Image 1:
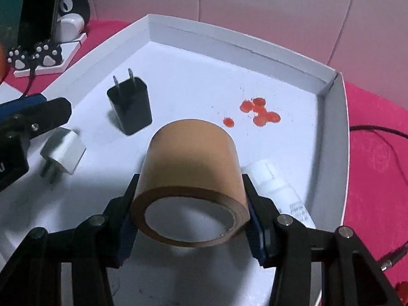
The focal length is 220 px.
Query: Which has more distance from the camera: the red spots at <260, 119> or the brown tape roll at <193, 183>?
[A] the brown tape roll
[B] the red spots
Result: [B] the red spots
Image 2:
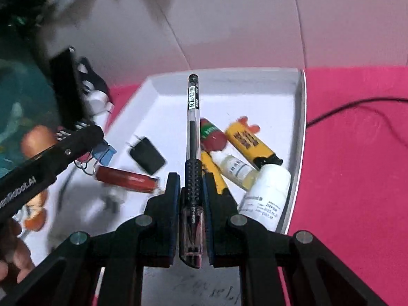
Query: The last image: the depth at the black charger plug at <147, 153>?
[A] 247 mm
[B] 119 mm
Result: [A] 247 mm
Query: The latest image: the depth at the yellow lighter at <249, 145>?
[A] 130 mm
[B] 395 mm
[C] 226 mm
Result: [C] 226 mm
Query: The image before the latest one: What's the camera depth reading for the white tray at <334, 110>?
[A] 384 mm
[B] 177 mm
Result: [B] 177 mm
